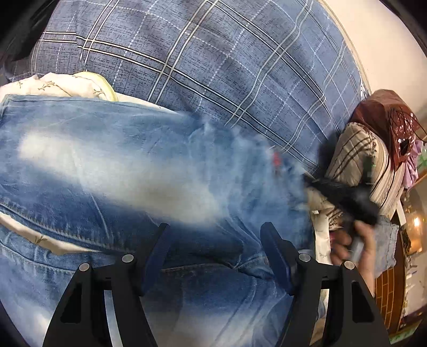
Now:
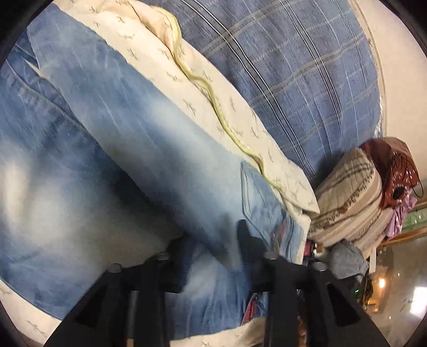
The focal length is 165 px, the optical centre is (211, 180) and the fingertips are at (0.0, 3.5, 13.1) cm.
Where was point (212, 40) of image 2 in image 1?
[153, 81]
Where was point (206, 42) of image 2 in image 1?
[149, 86]
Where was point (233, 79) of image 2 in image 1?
[195, 113]
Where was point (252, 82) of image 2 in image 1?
[217, 106]
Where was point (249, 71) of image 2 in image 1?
[209, 97]
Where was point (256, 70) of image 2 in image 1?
[215, 93]
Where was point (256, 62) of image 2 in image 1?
[212, 83]
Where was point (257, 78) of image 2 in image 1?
[220, 101]
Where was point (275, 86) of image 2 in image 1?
[243, 100]
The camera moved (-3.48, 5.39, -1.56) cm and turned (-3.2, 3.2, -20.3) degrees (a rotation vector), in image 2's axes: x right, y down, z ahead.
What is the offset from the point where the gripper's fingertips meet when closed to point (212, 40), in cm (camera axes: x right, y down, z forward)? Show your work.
Match in image 1: (153, 81)
Lens distortion: too large to triangulate
Depth by eye ≈ 18.0 cm
Right of the camera ≈ 0.1 cm
Down from the camera ≈ -21.1 cm
Offset = (right, down, depth) - fingertips = (0.1, -21.1, 18.0) - (0.0, 3.5, 13.1) = (0.1, -24.6, 4.9) cm
Would the fingertips close on that exact spot? no
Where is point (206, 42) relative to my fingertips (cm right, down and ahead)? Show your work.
Match in image 1: (149, 86)
Lens distortion: too large to triangulate
Depth by eye ≈ 18.3 cm
Right of the camera ≈ -0.8 cm
Down from the camera ≈ -20.8 cm
Offset = (right, down, depth) - fingertips = (-0.8, -20.8, 18.3) - (0.0, 3.5, 13.1) = (-0.8, -24.3, 5.2) cm
Would the fingertips close on that exact spot? no
